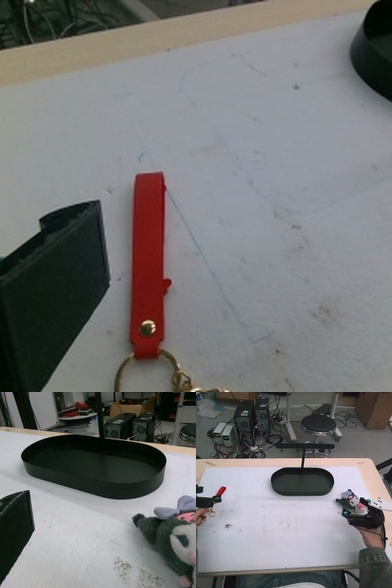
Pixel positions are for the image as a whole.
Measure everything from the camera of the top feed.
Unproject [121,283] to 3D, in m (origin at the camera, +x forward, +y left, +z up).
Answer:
(0.201, 0.040, -0.048)

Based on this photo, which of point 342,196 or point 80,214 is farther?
point 342,196

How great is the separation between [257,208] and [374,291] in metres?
0.086

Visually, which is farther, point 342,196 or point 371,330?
point 342,196

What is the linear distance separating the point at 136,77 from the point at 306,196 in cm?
17.8

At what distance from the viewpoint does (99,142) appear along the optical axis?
0.265 metres

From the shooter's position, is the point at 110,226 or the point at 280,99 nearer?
the point at 110,226

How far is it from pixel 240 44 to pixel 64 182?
0.699ft

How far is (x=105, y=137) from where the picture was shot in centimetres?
26.7

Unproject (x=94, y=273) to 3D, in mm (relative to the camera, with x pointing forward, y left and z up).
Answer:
(86, 23, -18)

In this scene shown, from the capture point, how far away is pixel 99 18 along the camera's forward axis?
1532 millimetres

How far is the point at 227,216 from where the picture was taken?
8.86 inches

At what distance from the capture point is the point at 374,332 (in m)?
0.179

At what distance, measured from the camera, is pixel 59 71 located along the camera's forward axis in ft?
1.120

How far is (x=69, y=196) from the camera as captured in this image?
23.6 cm

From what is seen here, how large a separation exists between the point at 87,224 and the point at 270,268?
0.142 meters

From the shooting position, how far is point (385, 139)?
0.264m
